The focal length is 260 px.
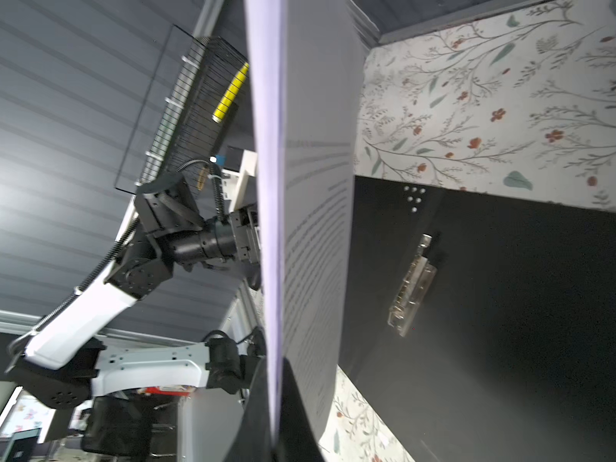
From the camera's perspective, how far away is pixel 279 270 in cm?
6.5

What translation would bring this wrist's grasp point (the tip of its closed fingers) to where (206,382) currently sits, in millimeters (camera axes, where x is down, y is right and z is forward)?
(228, -185, 393)

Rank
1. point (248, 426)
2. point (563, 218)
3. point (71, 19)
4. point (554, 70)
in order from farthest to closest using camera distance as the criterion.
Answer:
point (71, 19), point (554, 70), point (563, 218), point (248, 426)

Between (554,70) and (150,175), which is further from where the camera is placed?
(150,175)

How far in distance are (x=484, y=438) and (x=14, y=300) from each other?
3.058ft

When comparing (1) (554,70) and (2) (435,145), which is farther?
(2) (435,145)

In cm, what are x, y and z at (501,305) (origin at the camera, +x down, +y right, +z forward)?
(7.5, 20.5, 31.0)

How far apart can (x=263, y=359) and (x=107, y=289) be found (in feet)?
1.165

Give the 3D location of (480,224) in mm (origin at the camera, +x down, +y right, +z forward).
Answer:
(-8, 209, 350)

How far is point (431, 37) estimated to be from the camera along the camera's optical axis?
0.512 meters

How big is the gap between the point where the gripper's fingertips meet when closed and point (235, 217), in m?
0.246

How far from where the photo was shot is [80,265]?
58.7cm

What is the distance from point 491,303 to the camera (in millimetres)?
318

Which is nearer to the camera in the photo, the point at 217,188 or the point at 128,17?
the point at 217,188

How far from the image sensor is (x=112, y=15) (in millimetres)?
447

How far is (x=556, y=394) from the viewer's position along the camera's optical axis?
26.1 cm

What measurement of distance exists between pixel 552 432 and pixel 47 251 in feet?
2.904

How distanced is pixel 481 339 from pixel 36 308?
3.024 ft

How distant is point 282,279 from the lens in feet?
0.220

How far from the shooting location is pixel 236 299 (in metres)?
0.829

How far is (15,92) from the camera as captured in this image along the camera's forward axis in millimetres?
423

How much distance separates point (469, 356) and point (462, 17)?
1.651 ft

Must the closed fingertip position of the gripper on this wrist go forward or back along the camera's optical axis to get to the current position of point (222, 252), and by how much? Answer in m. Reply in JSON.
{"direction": "forward", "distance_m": 0.257}

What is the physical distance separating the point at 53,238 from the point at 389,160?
29.95 inches

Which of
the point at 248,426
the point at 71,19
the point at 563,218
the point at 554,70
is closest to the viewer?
the point at 248,426

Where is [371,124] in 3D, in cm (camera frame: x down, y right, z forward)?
(-21.3, 13.1, 56.9)

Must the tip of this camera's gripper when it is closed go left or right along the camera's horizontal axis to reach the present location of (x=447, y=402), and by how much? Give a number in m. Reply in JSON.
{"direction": "right", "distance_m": 0.167}
